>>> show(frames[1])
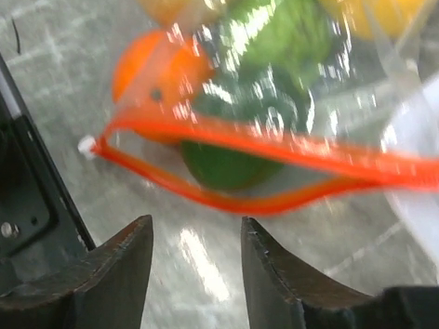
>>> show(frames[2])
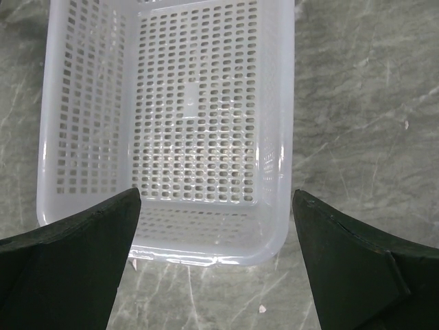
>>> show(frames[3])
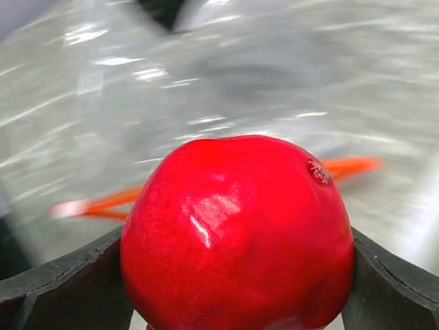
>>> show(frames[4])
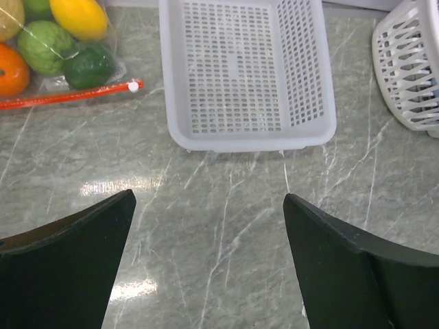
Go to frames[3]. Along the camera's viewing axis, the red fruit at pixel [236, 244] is 0.092 meters out.
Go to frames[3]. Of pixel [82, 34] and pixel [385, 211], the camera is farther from pixel [82, 34].
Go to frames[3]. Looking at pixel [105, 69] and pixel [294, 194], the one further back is pixel [105, 69].
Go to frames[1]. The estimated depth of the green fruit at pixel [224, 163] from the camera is 0.220 meters.
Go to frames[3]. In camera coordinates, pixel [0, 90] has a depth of 0.471 meters.
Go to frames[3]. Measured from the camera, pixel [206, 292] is 0.093 meters away.
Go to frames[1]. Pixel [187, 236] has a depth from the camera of 0.266 meters.
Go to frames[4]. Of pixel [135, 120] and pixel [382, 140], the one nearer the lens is pixel [135, 120].
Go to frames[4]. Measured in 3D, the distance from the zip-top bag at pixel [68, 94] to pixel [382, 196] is 0.611 meters.
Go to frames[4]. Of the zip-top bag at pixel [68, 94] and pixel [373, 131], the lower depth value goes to the zip-top bag at pixel [68, 94].
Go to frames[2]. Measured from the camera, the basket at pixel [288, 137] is 0.218 meters away.
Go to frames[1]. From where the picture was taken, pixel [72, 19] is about 0.357 meters away.
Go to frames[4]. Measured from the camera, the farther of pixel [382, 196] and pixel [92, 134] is pixel [382, 196].
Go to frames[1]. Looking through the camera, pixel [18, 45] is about 0.366 meters away.
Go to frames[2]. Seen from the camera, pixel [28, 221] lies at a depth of 0.428 meters.
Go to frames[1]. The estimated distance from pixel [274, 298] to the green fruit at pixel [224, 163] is 0.144 meters.
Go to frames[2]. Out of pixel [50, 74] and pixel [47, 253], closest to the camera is pixel [47, 253].
